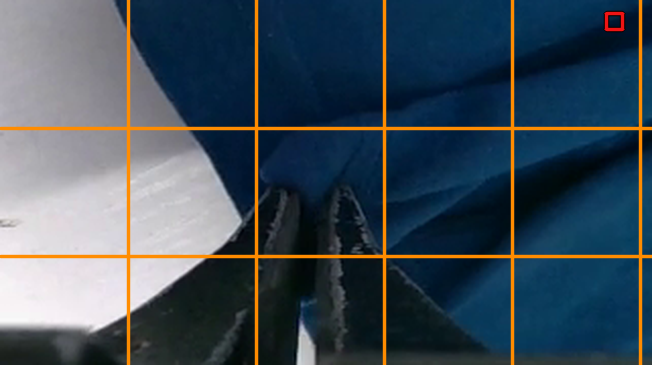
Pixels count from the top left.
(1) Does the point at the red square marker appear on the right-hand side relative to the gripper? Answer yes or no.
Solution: Yes.
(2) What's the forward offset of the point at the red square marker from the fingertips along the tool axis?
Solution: Approximately 43 millimeters.
